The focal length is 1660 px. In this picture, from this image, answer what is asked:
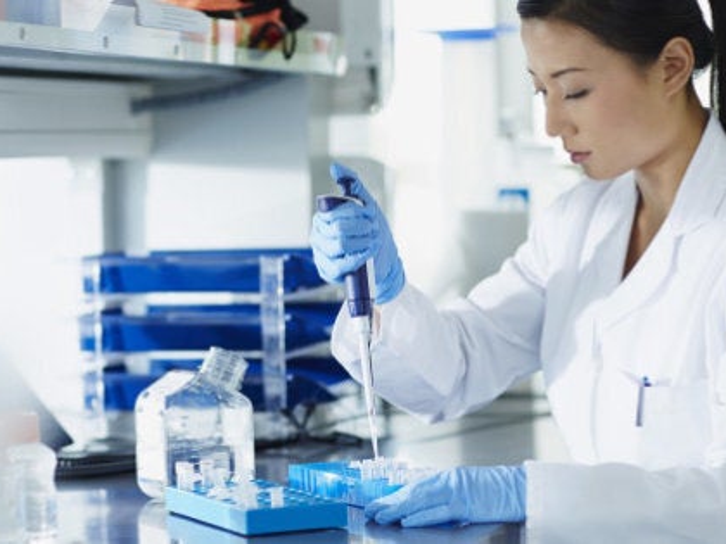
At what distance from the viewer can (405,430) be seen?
8.93 feet

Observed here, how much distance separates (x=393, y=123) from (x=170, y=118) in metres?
0.50

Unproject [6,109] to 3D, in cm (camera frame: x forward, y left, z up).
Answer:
(232, 50, 23)

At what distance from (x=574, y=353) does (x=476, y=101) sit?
1024 mm

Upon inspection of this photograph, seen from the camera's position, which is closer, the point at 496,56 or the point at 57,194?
the point at 57,194

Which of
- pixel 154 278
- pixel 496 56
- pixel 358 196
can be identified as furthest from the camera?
pixel 496 56

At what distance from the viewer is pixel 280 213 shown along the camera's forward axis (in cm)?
262

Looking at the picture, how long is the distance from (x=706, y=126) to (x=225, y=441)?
0.74 metres

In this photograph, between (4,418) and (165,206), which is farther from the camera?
(165,206)

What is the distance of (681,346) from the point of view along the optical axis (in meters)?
2.00

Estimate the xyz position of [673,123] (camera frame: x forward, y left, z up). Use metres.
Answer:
(2.10, -0.39, 0.19)

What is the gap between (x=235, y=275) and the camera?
2.50 metres

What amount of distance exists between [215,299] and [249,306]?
0.09 meters

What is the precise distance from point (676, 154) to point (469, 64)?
1.03 meters

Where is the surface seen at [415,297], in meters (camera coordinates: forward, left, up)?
(2.16, -0.07, -0.03)

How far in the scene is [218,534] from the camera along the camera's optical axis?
1.76 m

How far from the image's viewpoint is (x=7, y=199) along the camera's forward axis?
8.28 feet

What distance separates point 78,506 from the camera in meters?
2.00

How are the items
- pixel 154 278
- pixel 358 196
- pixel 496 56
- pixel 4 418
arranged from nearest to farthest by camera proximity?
pixel 4 418 → pixel 358 196 → pixel 154 278 → pixel 496 56

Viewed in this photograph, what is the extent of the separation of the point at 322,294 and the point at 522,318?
40 centimetres

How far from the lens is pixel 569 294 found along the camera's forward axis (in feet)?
7.34

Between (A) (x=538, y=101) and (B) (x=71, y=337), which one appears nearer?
(B) (x=71, y=337)

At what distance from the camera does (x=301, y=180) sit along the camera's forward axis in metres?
2.60
